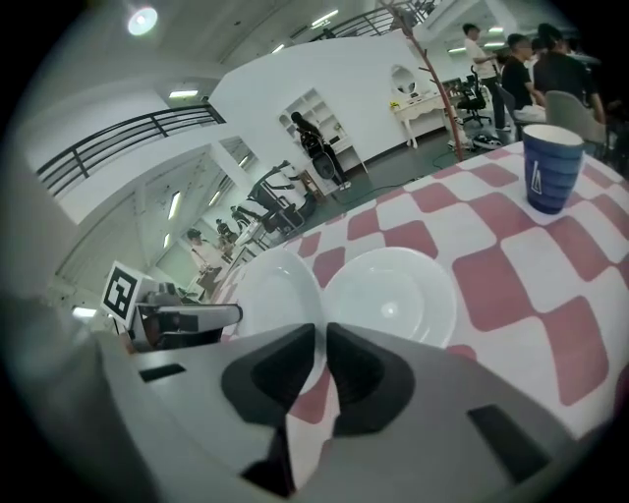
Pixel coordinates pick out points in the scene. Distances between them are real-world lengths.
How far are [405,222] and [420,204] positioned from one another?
0.157 feet

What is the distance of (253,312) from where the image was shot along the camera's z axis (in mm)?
175

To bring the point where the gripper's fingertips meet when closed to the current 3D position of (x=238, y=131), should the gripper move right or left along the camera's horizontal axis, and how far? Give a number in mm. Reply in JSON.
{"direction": "left", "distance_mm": 1926}

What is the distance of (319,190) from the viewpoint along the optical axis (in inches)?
117.48

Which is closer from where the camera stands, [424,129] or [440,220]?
[440,220]

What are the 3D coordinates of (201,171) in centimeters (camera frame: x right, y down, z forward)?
(-325.6, -217.8, 314.2)

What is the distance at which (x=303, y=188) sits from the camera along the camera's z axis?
2998mm

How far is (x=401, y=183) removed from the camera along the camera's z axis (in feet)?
5.543

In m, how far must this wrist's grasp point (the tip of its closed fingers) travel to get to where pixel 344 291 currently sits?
0.096

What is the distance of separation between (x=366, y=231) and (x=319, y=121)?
10.628 ft

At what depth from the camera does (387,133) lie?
2376mm

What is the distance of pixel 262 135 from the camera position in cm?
267.5

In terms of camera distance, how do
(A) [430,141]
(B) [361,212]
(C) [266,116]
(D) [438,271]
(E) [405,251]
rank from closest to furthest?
(D) [438,271] → (E) [405,251] → (B) [361,212] → (A) [430,141] → (C) [266,116]

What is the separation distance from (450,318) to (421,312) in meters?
0.029

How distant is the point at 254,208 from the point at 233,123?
8.582 feet

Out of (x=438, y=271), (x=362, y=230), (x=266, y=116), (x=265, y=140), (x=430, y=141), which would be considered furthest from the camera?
(x=265, y=140)

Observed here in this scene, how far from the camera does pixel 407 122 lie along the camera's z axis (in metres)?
1.893

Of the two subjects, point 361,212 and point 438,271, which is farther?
point 361,212

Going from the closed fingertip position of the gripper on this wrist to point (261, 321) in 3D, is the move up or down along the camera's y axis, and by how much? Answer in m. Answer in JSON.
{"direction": "down", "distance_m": 0.035}

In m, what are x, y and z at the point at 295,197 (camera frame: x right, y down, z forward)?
(-0.451, -0.936, 2.523)

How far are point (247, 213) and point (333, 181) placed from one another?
166.4 centimetres

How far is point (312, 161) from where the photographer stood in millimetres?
2456

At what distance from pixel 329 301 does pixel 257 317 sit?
0.317 feet

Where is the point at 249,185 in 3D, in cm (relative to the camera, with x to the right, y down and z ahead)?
(-148.1, -135.7, 275.0)

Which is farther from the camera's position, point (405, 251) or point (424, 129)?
point (424, 129)

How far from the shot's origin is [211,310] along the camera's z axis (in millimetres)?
146

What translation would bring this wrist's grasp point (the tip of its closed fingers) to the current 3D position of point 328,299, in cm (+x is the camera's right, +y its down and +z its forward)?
(1.8, 1.4, 9.3)
